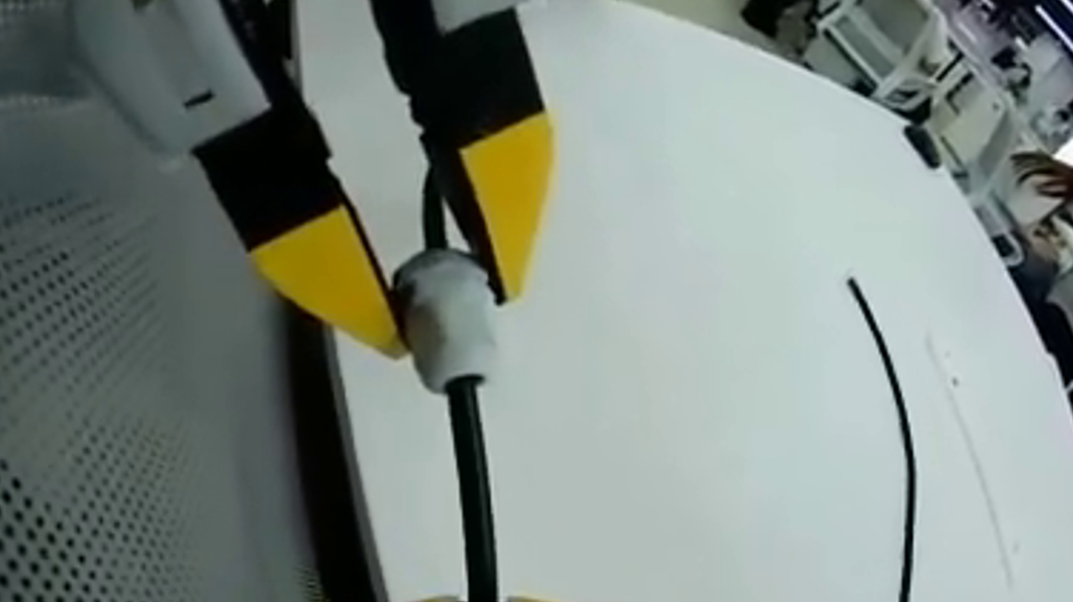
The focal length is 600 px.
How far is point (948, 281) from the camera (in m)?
0.621
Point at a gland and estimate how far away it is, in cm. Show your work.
Pixel: (440, 318)
Opposite edges: (402, 330), (494, 308)
Size in the image = √((494 - 402)² + (330 - 308)²) = 95 px
True size ≈ 1.9 cm
Distance = focal length × true size / size in the image = 600 × 1.9 / 95 = 12.0 cm
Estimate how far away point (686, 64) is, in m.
0.570
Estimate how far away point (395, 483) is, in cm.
24.7
